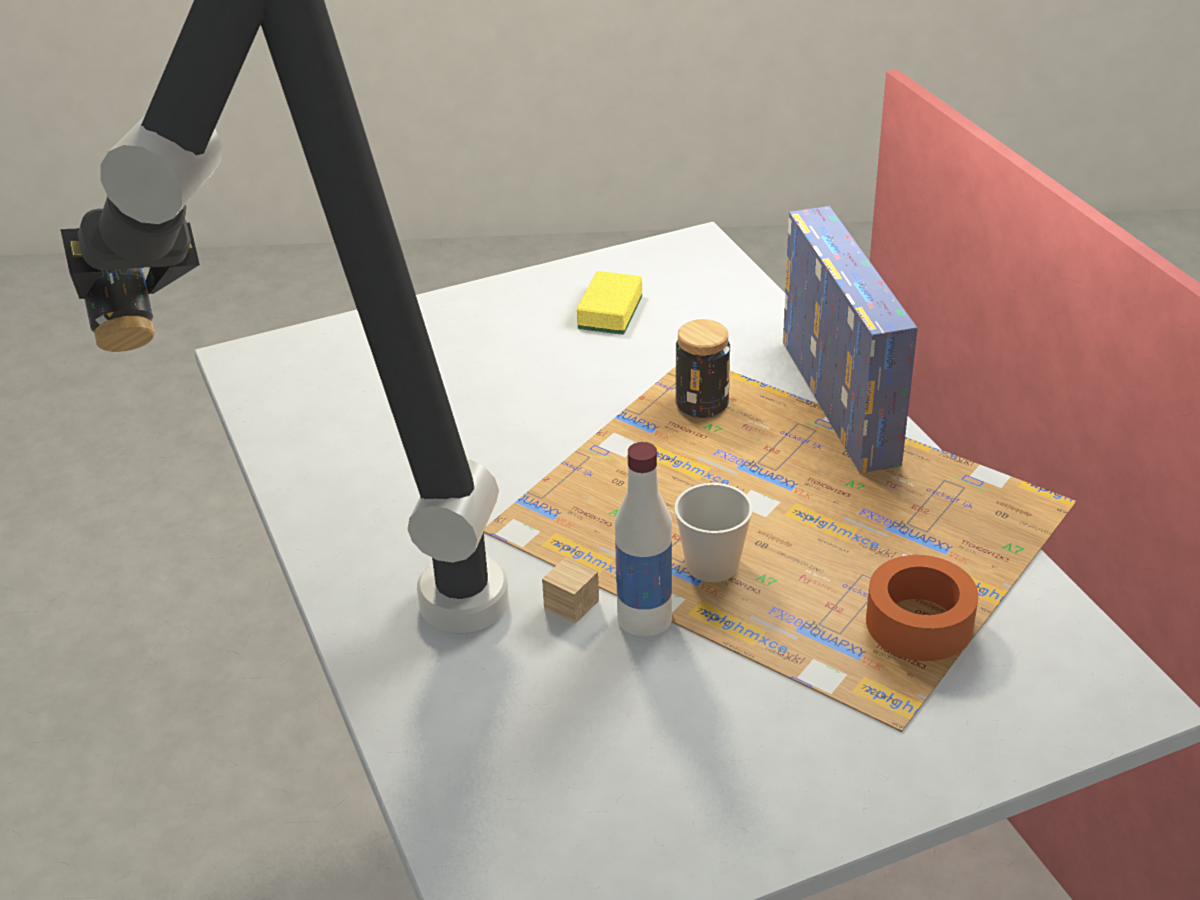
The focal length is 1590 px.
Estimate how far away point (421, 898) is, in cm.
146.2
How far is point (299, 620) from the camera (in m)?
3.121
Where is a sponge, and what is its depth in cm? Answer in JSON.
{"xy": [609, 302], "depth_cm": 218.9}
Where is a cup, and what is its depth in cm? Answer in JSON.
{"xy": [713, 514], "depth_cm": 180.4}
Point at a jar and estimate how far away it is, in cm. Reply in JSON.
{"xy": [702, 368], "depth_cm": 197.2}
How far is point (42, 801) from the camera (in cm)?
277.9
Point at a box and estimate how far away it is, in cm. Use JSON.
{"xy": [848, 338], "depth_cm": 188.6}
